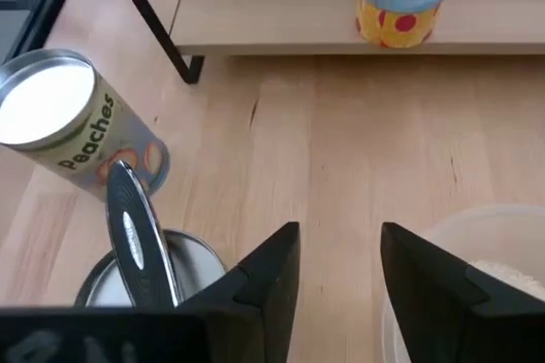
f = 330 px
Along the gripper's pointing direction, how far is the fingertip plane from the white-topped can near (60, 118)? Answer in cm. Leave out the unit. 8.7
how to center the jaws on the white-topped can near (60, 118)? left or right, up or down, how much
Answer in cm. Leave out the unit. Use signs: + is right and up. (-15.1, 2.7)
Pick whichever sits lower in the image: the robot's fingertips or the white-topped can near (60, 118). the robot's fingertips
